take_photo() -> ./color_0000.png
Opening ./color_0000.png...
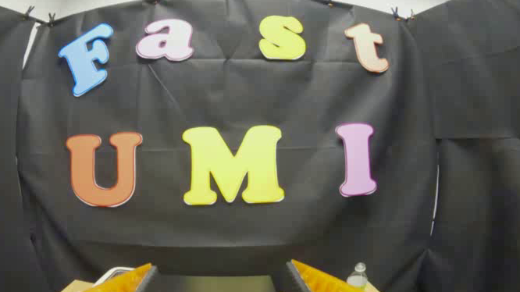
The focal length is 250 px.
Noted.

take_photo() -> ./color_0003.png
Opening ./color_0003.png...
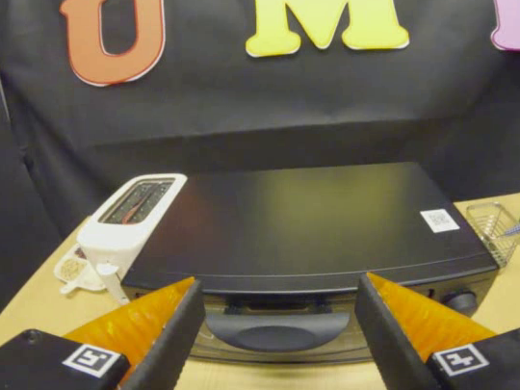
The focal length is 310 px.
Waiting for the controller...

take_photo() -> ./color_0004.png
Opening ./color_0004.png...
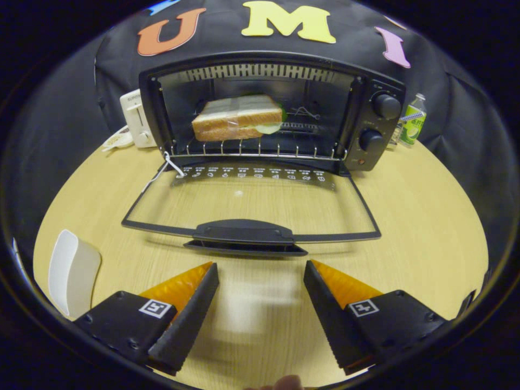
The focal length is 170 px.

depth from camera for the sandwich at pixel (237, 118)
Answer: Its depth is about 18.8 cm.
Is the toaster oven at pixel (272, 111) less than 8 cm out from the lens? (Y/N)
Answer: N.
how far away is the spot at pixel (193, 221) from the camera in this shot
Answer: Roughly 20.3 cm from the viewpoint.
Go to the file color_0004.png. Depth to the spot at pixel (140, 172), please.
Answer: 27.9 cm from the camera.
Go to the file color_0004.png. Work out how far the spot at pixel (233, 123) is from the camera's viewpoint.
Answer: It's 19.2 cm away.
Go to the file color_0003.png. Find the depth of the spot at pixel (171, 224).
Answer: It's about 31.7 cm away.
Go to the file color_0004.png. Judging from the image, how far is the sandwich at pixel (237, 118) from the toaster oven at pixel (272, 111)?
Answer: Around 4.3 cm, point to point.
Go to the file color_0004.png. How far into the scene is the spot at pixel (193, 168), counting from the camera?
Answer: Estimated at 27.8 cm.
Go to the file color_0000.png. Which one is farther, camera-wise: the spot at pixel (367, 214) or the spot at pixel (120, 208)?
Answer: It would be the spot at pixel (367, 214).
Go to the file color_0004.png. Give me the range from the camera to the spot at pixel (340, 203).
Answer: Close to 22.4 cm.
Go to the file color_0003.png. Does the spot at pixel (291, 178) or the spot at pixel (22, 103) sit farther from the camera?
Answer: The spot at pixel (22, 103) is more distant.
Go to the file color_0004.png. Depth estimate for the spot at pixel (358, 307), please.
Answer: Depth: 5.9 cm.
